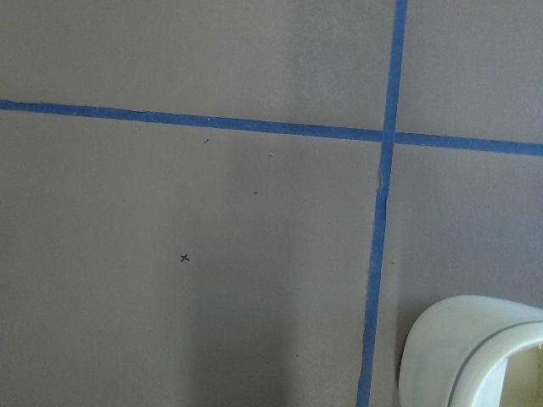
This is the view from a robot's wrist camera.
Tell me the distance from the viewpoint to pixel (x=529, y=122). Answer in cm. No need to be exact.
34 centimeters
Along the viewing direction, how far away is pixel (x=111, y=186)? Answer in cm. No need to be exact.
36 centimeters
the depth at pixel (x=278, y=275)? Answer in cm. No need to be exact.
35 centimeters
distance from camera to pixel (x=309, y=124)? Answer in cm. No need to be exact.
35 centimeters
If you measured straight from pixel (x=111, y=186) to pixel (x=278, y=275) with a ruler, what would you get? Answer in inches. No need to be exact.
7 inches
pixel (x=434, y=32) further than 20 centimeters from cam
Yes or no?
yes
